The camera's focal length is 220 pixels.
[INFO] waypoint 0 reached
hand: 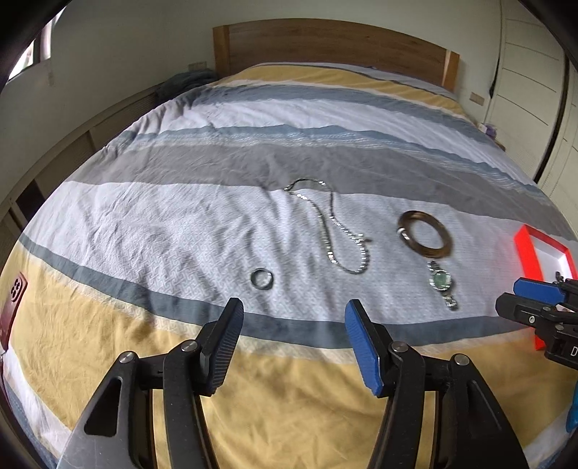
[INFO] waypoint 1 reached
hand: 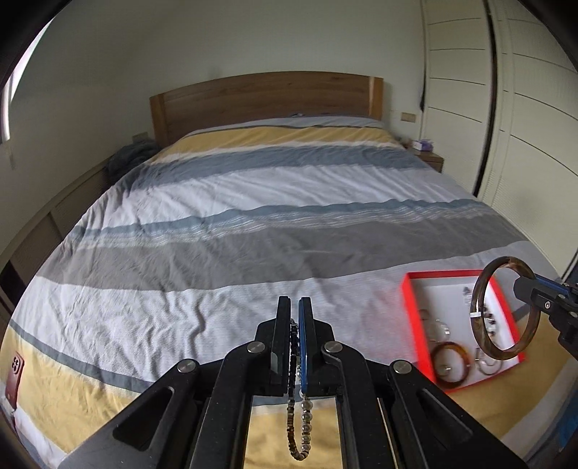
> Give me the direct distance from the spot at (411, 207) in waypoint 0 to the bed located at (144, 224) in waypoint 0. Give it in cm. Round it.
36 cm.
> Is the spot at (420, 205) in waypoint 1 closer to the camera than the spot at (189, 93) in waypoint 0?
Yes.
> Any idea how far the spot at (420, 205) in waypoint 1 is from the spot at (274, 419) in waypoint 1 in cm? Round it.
64 cm.
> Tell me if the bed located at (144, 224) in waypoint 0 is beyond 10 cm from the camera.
Yes.
